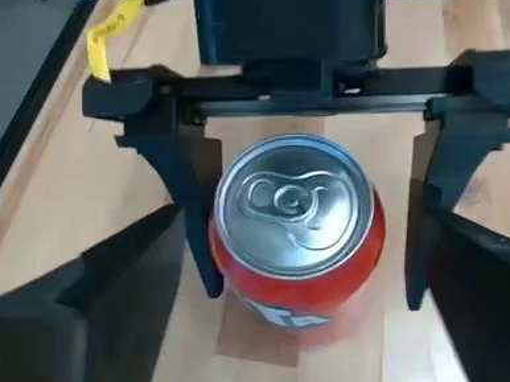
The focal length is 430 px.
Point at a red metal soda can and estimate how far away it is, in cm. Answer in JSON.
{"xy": [299, 222], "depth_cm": 14.7}
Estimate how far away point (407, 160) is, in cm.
28.4
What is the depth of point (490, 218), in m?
0.256
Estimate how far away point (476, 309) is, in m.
0.081
